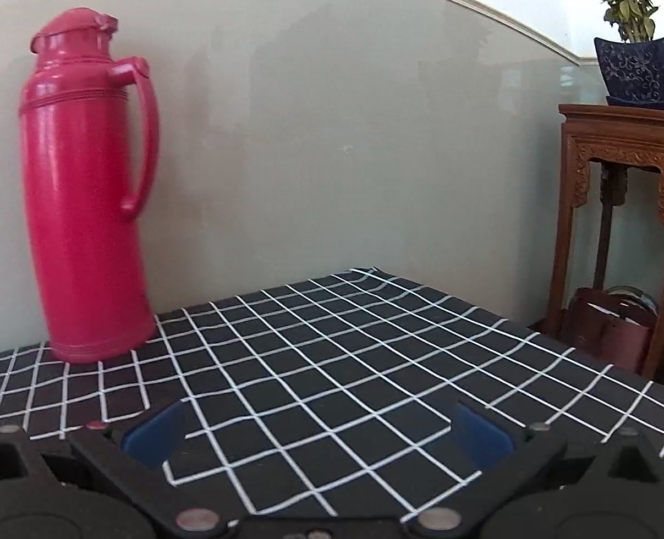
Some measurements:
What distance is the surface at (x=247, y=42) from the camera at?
Roughly 52 cm.
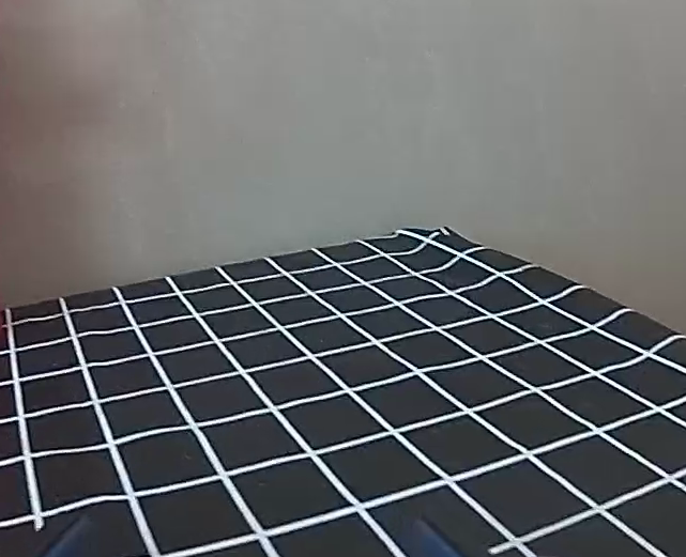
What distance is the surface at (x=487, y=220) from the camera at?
Roughly 71 cm.
